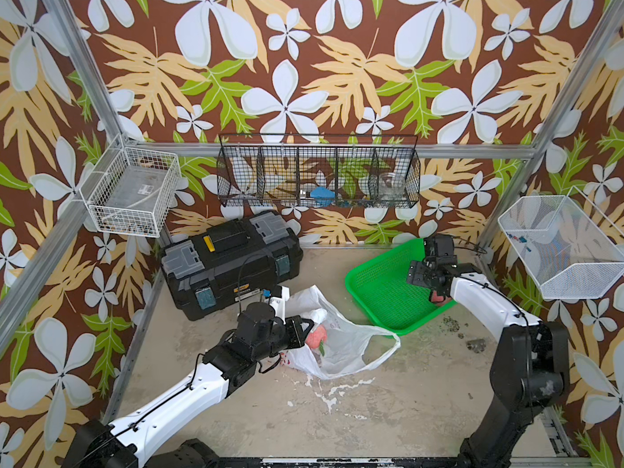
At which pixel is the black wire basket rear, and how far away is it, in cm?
(283, 170), 99.5 cm
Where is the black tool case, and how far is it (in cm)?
(205, 274), 92.0 cm
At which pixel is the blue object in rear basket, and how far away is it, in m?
(323, 196), 0.961 m
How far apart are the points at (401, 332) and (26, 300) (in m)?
0.835
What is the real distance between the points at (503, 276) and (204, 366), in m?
1.042
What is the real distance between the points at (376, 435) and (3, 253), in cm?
87.3
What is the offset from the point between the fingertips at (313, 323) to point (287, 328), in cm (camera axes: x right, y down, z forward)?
-5.9, 0.0, -8.5
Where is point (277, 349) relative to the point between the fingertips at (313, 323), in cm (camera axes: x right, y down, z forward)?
-7.8, 3.9, -10.9
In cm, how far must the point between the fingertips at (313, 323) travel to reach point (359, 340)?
17.1
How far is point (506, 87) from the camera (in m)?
0.836
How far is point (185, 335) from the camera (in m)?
0.998
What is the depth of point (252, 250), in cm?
98.2
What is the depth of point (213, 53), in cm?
77.0
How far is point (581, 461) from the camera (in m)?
0.808
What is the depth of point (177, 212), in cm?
114.6
